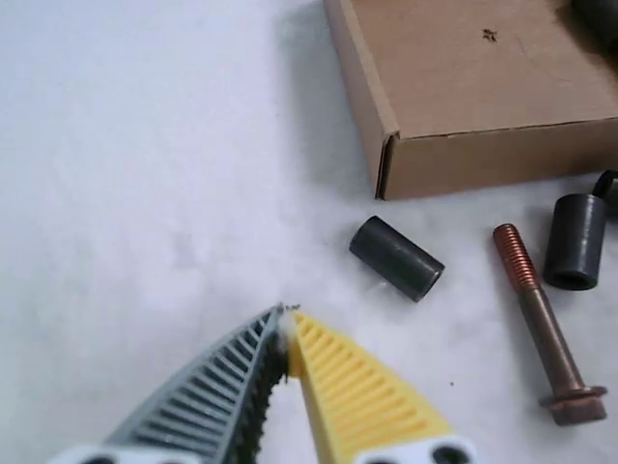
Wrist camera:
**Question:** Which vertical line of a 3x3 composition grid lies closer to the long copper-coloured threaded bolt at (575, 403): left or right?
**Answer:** Right

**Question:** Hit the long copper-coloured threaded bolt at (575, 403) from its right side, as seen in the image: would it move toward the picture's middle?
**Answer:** Yes

